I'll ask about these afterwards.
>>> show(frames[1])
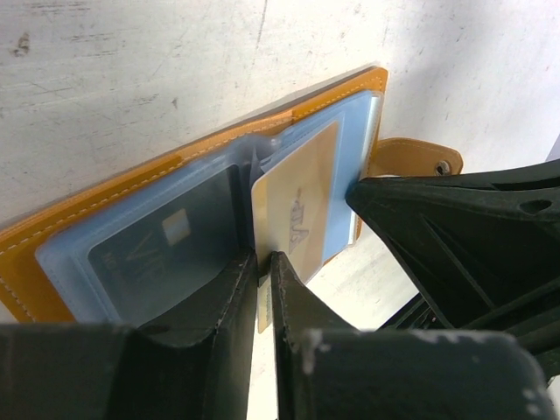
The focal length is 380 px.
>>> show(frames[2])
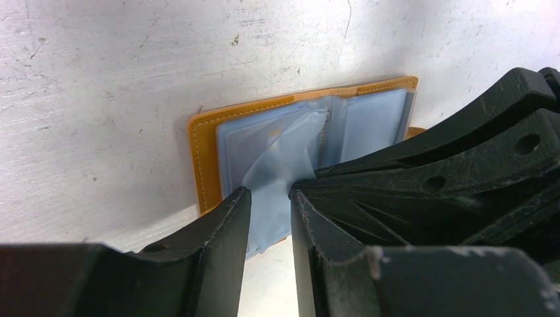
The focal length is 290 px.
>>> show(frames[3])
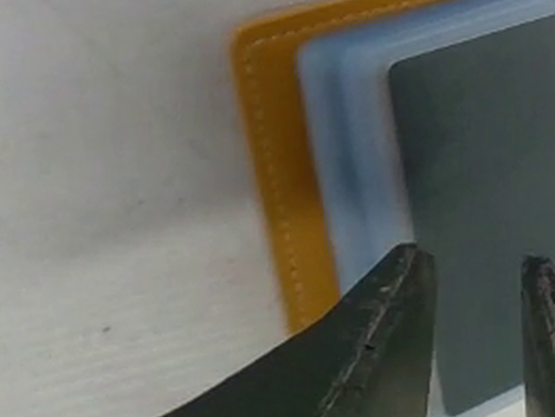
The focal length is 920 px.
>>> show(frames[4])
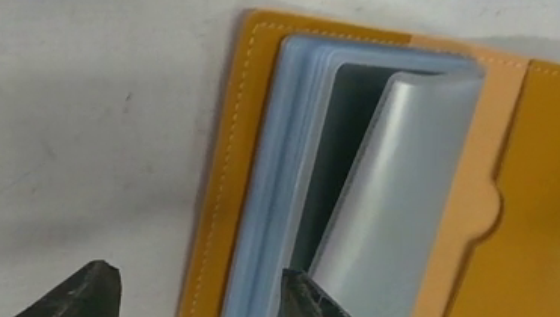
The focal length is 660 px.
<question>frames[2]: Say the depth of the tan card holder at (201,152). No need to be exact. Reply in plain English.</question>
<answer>Around 13 cm.</answer>
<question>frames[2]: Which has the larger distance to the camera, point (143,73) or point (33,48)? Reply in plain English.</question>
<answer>I'd go with point (143,73).</answer>
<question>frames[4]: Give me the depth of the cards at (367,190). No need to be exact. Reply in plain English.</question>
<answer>Roughly 19 cm from the viewpoint.</answer>
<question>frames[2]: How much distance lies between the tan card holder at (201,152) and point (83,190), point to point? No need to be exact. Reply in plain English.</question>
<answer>Roughly 5 cm in a straight line.</answer>
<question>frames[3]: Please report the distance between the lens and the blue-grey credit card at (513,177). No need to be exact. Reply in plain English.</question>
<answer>It's 19 cm away.</answer>
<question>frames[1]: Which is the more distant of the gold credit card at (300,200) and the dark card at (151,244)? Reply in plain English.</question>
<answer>I'd go with the gold credit card.</answer>
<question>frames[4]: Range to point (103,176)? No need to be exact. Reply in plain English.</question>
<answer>That's 17 cm.</answer>
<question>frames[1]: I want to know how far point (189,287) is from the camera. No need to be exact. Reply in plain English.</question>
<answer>14 cm.</answer>
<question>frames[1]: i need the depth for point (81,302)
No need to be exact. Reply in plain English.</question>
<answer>Maybe 11 cm.</answer>
